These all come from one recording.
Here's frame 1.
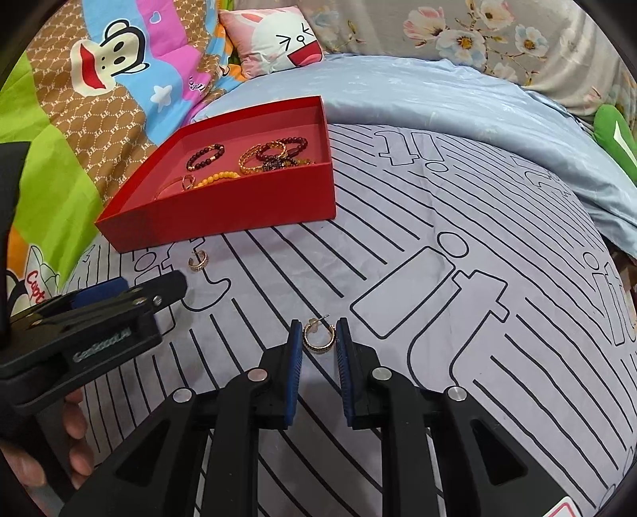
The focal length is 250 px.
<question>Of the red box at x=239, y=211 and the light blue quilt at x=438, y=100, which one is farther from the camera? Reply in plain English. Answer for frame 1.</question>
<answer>The light blue quilt, it's more distant.</answer>
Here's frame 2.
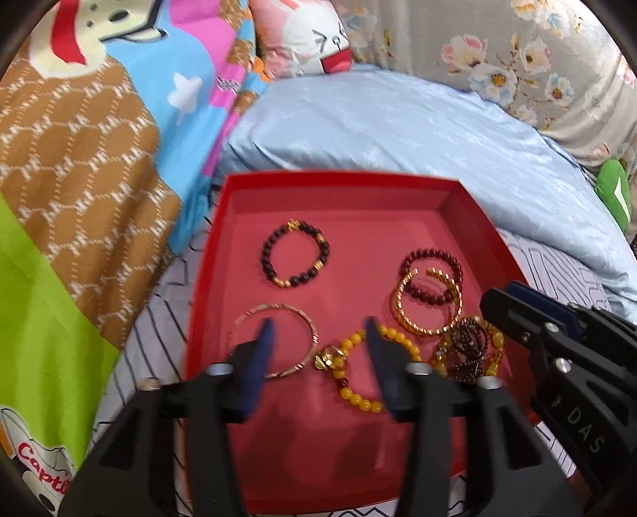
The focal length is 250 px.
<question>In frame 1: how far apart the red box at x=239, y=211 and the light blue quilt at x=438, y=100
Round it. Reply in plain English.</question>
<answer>Roughly 39 centimeters.</answer>
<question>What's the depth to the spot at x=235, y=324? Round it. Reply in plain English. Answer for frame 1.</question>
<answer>The spot at x=235, y=324 sits about 14 centimeters away.</answer>
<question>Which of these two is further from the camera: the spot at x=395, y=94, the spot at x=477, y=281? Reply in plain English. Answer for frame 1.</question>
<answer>The spot at x=395, y=94.</answer>
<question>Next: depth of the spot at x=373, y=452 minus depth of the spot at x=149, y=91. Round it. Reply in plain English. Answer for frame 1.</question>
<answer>Looks like -19 centimeters.</answer>
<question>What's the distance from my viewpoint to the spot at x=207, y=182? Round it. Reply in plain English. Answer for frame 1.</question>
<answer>The depth is 26 centimeters.</answer>
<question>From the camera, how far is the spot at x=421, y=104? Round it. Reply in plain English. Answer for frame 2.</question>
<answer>47 centimeters.</answer>
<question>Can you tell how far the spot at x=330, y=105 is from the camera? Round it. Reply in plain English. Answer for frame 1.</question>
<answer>I'd estimate 32 centimeters.</answer>
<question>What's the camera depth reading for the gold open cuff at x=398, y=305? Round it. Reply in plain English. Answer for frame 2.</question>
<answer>Roughly 17 centimeters from the viewpoint.</answer>
